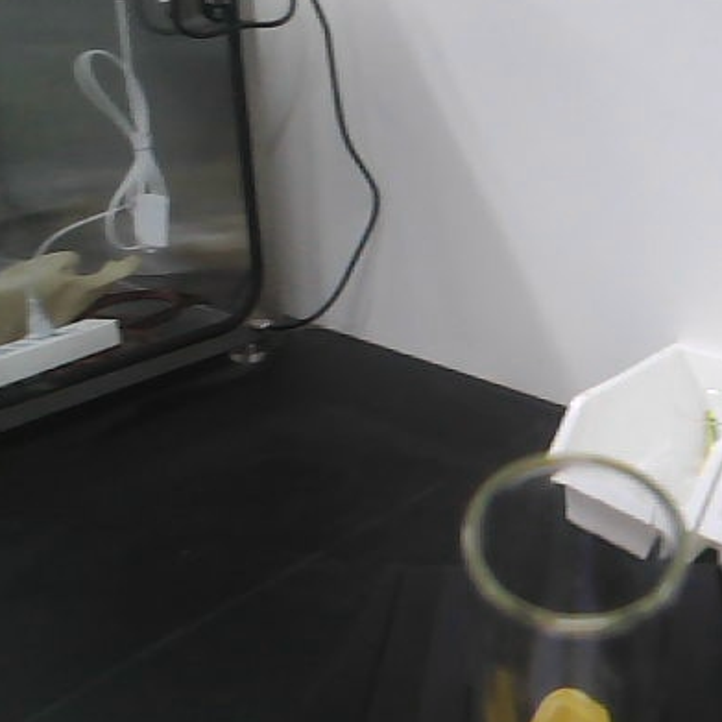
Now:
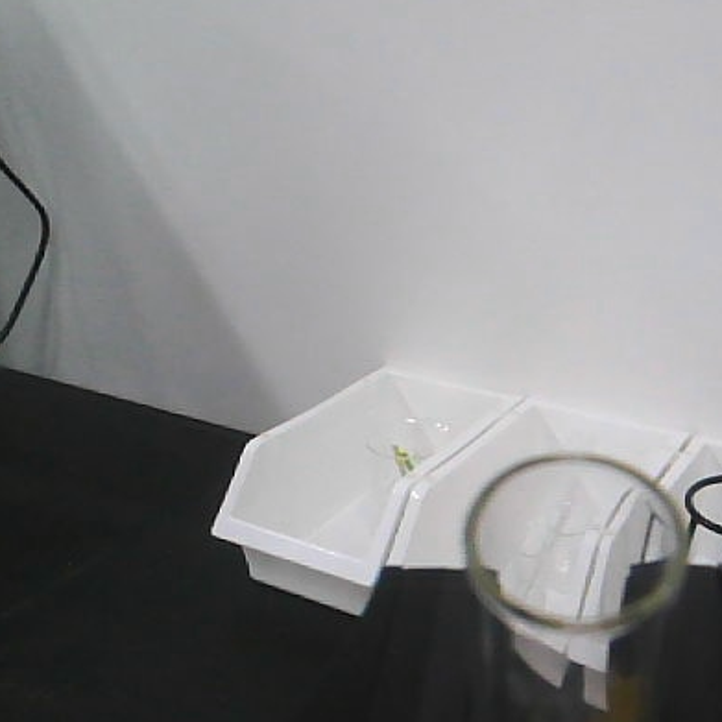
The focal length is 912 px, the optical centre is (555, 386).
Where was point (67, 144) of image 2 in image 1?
[404, 133]
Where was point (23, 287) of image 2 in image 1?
[346, 256]
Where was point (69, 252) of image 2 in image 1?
[392, 227]
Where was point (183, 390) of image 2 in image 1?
[479, 355]
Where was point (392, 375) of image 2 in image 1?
[684, 351]
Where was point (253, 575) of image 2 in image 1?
[569, 515]
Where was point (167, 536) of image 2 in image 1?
[486, 477]
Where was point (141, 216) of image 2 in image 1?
[463, 198]
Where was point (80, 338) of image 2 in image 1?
[391, 304]
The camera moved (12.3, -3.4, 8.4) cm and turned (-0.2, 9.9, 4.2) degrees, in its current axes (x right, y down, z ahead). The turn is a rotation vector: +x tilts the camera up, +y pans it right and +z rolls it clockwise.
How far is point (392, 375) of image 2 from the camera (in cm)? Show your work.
In image 1: (684, 351)
Lens distortion: small
With the camera's turn undone = (684, 351) rotated by (0.2, -9.9, -4.2) degrees = (523, 345)
Disparity in x = 523 - 392 = 131 px
Pixels from centre = 523 - 555 = -32 px
Depth = (focal length * move right - pixels from centre * move ahead) / disparity = (912 * 12.3 - (-32) * 8.4) / 131 = (11217.6 - (-268.8)) / 131 = 11486.4 / 131 = 87.7 cm
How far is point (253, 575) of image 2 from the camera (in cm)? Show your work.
In image 1: (569, 515)
Lens distortion: small
With the camera's turn undone = (569, 515) rotated by (0.2, -9.9, -4.2) degrees = (420, 518)
Disparity in x = 420 - 253 = 167 px
Pixels from centre = 420 - 555 = -135 px
Depth = (focal length * move right - pixels from centre * move ahead) / disparity = (912 * 12.3 - (-135) * 8.4) / 167 = (11217.6 - (-1134)) / 167 = 12351.6 / 167 = 74.0 cm
